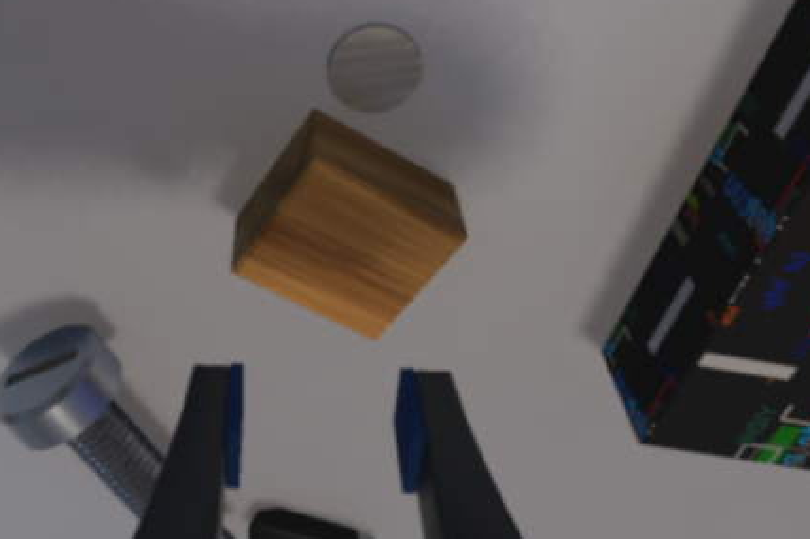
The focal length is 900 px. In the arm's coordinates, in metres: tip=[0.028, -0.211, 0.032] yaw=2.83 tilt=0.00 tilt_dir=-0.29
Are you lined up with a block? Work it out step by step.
Block: pixel (347, 227)
Going straight down, the gripper lands at: (316, 268)
Gap right in the image: about 0.006 m
Gap up in the image: about 0.010 m
Image right, in the arm's axes = (cos(yaw), sin(yaw)) = (cos(2.83), sin(2.83)) = (-0.952, 0.307)
Image up, in the arm's axes = (-sin(yaw), cos(yaw)) = (-0.307, -0.952)
Move = gap right * image right + gap up * image up = 0.006 * (-0.952, 0.307) + 0.010 * (-0.307, -0.952) = (-0.009, -0.008) m
Goal = tip + move = (0.028, -0.211) + (-0.009, -0.008) = (0.019, -0.219) m
Length of the move = sqrt((-0.009)^2 + (-0.008)^2) = 0.012 m
Lined up (within 0.02 m)? 0.012 < 0.02, so yes
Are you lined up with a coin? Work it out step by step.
Coin: pixel (373, 67)
Going straight down, the gripper lands at: (316, 268)
Gap right in the image: about 0.010 m
Gap up in the image: about 0.036 m
Image right, in the arm's axes = (cos(yaw), sin(yaw)) = (cos(2.83), sin(2.83)) = (-0.952, 0.307)
Image up, in the arm's axes = (-sin(yaw), cos(yaw)) = (-0.307, -0.952)
Move = gap right * image right + gap up * image up = 0.010 * (-0.952, 0.307) + 0.036 * (-0.307, -0.952) = (-0.021, -0.031) m
Goal = tip + move = (0.028, -0.211) + (-0.021, -0.031) = (0.007, -0.242) m
Length of the move = sqrt((-0.021)^2 + (-0.031)^2) = 0.037 m
Lined up (within 0.02 m)? 0.037 >= 0.02, so no
